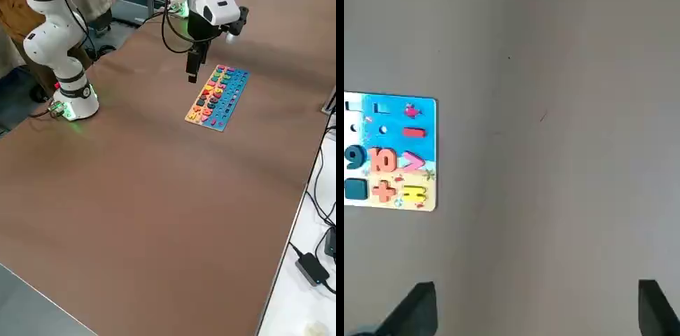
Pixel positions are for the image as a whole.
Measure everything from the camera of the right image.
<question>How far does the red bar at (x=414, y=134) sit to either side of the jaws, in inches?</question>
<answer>left by 8.5</answer>
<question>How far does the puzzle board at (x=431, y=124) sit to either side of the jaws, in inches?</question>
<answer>left by 7.4</answer>
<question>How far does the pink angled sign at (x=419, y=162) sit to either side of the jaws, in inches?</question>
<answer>left by 8.3</answer>
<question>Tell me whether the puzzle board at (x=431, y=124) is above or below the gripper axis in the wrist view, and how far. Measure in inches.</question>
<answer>up by 2.6</answer>
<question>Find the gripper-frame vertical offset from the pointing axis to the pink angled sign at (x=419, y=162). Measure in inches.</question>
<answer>up by 0.3</answer>
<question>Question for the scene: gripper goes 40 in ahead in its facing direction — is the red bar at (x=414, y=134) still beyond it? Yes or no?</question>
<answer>No.</answer>
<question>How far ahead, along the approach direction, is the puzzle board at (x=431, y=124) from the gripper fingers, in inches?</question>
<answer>15.1</answer>
